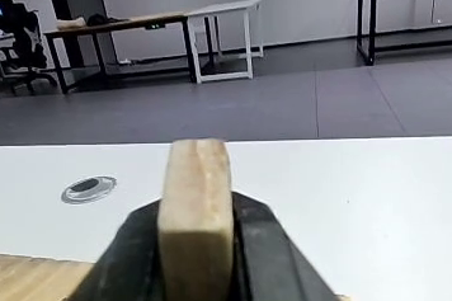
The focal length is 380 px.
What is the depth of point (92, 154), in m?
0.412
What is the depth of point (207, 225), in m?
0.063
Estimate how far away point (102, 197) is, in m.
0.331
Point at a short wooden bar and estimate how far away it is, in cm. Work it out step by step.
Location: (196, 221)
Edge pixels: (165, 288), (229, 287)
Size in pixels = √((229 − 165)² + (288 − 287)²) = 64 px
Real size ≈ 1.1 cm
Depth = focal length × real size / size in pixels = 380 × 1.1 / 64 = 6.5 cm
